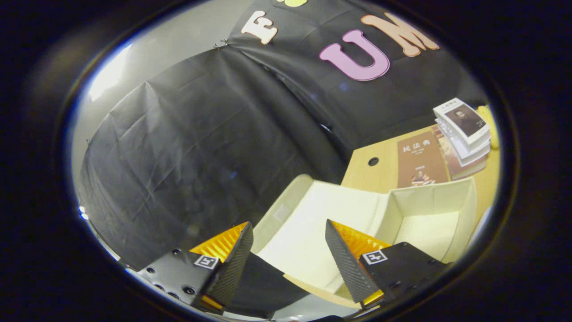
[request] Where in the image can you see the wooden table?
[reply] (384,172)
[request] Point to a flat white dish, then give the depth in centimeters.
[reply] Can't see any flat white dish.
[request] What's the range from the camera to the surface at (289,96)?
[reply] 76.9 centimetres.
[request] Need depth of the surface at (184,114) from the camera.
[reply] 52.6 centimetres.
